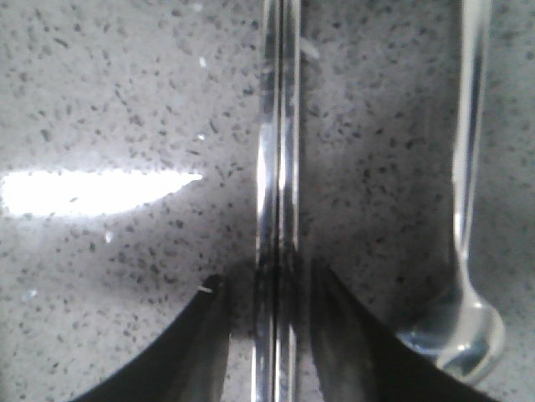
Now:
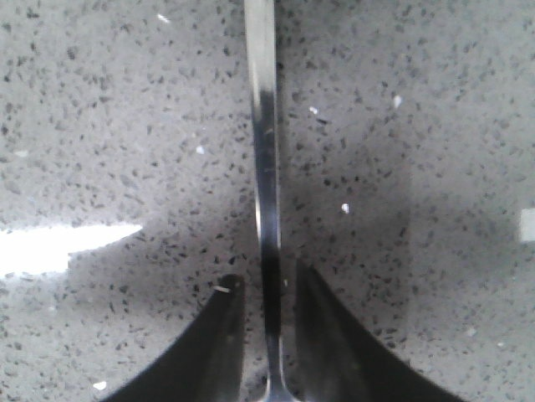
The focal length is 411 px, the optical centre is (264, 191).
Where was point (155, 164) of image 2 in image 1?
[339, 24]
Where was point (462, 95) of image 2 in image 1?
out of view
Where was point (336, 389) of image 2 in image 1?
on the gripper
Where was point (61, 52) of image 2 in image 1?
out of view
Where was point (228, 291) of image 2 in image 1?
on the gripper
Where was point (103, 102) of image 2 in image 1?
out of view
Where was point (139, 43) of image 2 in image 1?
out of view
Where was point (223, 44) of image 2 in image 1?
out of view
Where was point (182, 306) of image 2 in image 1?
[351, 191]
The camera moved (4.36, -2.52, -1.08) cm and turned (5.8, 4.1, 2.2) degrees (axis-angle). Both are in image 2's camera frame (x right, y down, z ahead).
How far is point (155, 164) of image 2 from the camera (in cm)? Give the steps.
In image 1: (339, 24)
Lens distortion: small
With the camera's turn undone = (339, 24) rotated by (-5.8, -4.1, -2.2) degrees = (301, 70)
Shift in x = 301 - 155 = 146 px
Pixels from centre = 301 - 264 = 37 px
Depth = (focal length · move right - pixels from centre · move ahead) / shift = (411 · 4.36 - 37 · (-1.08)) / 146 = (1791.96 - (-39.96)) / 146 = 1831.92 / 146 = 12.5 cm
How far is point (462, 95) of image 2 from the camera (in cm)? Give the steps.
In image 1: out of view, so can't triangulate
Depth ≈ 13.6 cm
